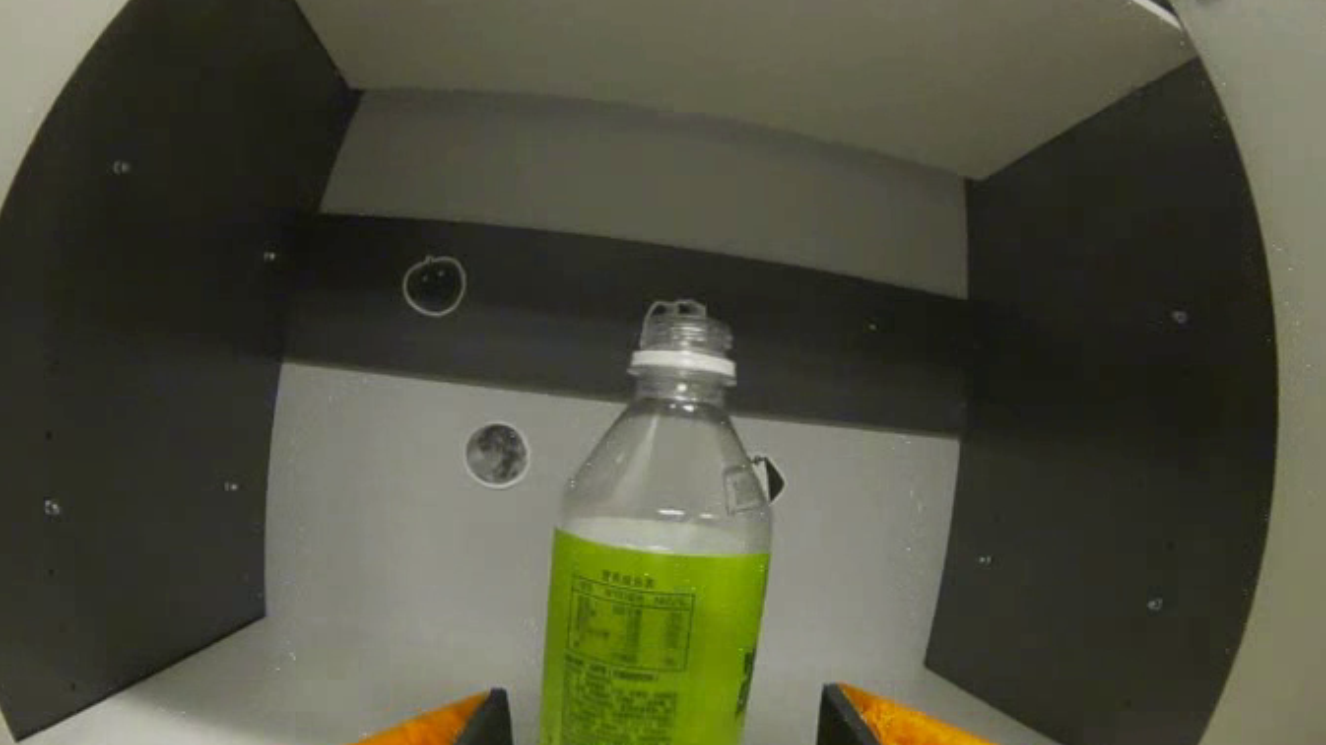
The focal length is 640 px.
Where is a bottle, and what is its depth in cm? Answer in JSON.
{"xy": [661, 542], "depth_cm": 13.7}
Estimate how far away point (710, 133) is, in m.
0.389
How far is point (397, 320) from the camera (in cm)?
35.1
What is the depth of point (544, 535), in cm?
36.9
